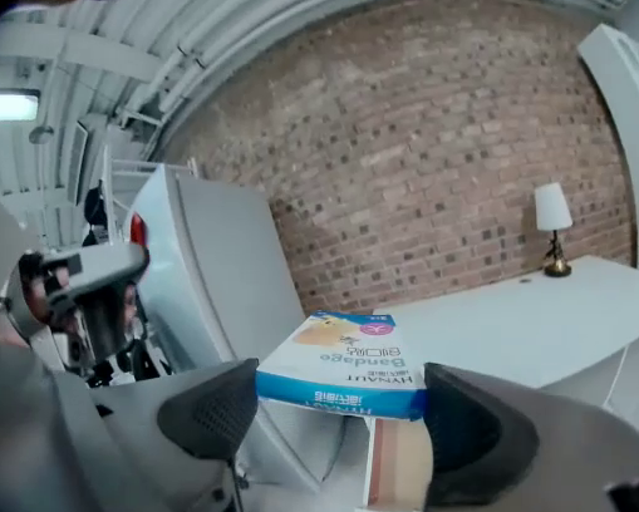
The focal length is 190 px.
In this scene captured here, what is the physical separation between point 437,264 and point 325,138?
2.681 feet

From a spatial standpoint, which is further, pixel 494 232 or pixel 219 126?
pixel 219 126

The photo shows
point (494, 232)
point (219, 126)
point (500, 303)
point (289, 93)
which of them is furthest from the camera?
point (219, 126)

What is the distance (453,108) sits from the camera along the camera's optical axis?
2.031 ft

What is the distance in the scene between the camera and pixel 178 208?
511 millimetres

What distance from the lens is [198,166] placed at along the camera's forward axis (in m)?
1.192

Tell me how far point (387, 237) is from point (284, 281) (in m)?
0.541

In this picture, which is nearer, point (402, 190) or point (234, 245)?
point (234, 245)

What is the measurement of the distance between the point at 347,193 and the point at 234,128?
0.883 metres

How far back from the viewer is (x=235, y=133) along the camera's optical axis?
3.506ft

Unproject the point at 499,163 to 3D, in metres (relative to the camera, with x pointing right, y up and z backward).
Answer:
(0.786, 0.434, -0.588)

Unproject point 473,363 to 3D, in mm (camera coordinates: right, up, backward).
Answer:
(392, -275, -349)

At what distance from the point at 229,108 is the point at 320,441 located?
205.4cm

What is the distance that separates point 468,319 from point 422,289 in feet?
0.977

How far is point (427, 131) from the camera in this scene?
0.690m

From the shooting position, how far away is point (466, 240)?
70.8 centimetres

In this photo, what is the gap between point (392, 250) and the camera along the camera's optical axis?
0.846m

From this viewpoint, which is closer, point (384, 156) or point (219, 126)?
point (384, 156)

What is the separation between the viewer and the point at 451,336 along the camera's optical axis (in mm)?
489

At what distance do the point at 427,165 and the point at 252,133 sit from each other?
0.981 m

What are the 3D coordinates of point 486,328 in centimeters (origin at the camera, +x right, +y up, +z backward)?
(52.8, -22.7, -44.4)

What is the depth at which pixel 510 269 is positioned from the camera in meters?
0.633

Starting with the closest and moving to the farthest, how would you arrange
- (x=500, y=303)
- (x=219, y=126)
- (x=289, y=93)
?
(x=500, y=303)
(x=289, y=93)
(x=219, y=126)
